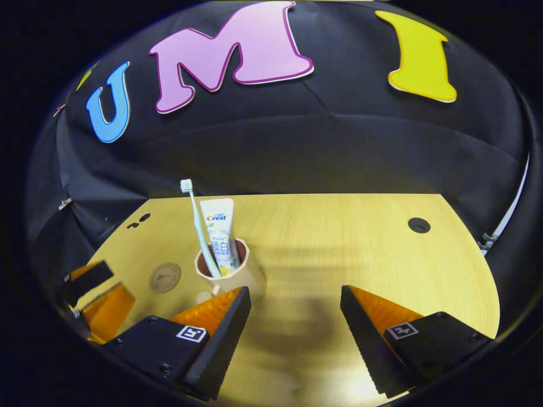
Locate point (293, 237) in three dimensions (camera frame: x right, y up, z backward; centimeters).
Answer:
(4.4, -7.7, -35.9)

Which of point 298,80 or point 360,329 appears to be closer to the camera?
point 360,329

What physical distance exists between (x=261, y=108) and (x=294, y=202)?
0.273 m

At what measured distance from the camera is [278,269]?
0.966 feet

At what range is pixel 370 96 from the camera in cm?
25.0

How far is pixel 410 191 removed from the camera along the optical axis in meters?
0.384

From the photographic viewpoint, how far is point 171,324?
0.221ft

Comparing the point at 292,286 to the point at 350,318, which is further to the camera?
the point at 292,286

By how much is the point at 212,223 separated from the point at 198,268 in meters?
0.070

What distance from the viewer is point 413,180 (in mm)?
354

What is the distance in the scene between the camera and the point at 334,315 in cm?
19.7

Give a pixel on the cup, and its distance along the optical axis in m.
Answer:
(248, 272), 0.212 m

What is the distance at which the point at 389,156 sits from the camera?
332 millimetres

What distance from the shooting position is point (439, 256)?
0.211 m

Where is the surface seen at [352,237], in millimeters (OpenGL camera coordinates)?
(155, -75, -319)

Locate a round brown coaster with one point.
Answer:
[164,276]

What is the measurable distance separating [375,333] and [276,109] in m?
0.387

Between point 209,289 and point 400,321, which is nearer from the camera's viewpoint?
point 400,321

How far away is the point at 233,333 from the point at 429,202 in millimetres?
518
